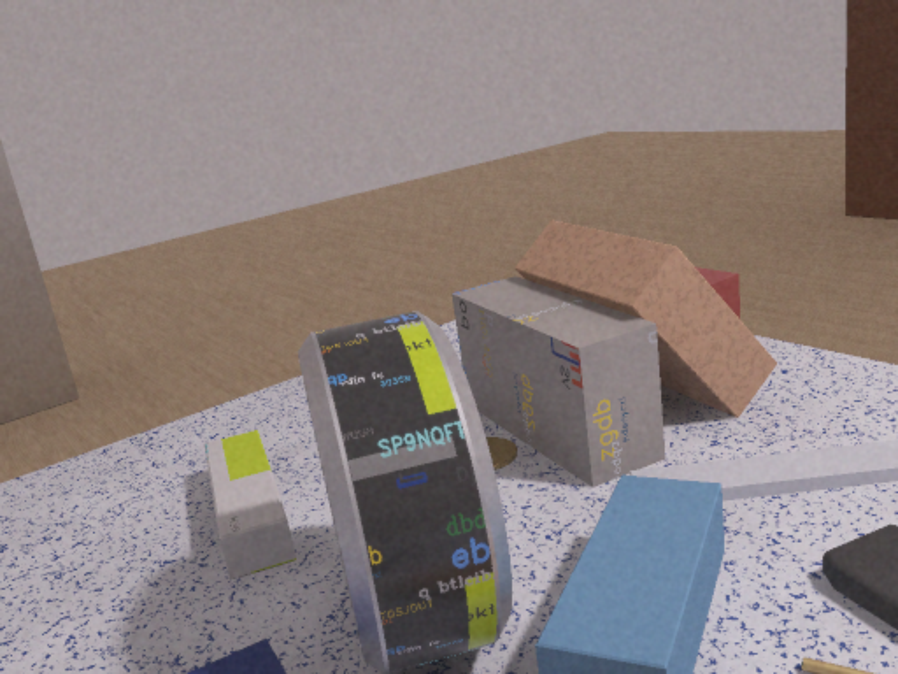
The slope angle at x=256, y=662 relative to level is 0 deg.
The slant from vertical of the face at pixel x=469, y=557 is 4 deg.
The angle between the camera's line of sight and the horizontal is 19 deg.
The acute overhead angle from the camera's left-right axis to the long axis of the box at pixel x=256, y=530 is 71 deg.
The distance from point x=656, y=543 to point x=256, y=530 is 4.8 in.
